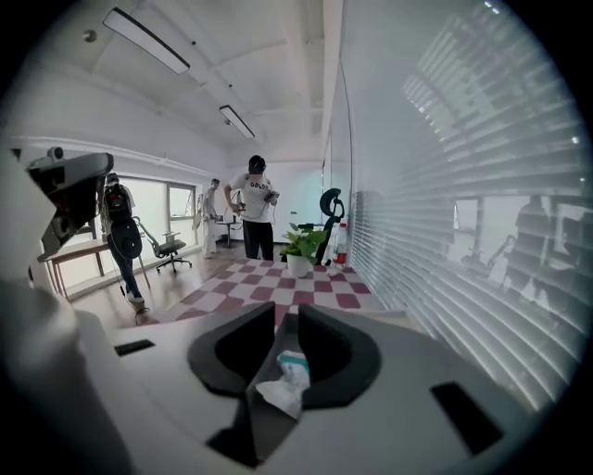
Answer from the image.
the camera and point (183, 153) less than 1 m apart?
no
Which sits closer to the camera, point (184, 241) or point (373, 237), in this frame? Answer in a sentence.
It looks like point (373, 237) is nearer.
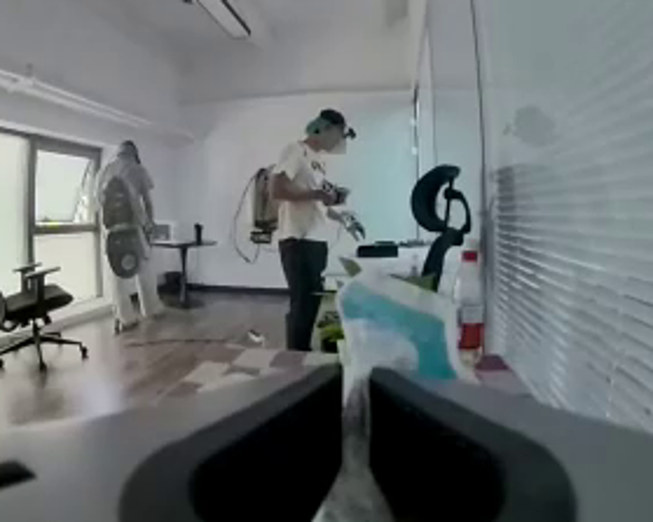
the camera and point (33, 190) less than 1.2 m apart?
no
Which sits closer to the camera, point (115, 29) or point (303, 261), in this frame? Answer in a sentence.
It looks like point (303, 261) is nearer.
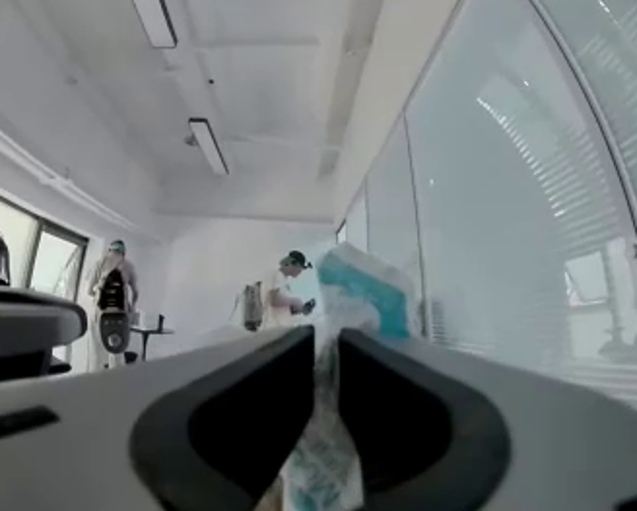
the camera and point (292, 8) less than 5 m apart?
yes
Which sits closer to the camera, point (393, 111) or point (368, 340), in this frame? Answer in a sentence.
It looks like point (368, 340) is nearer.
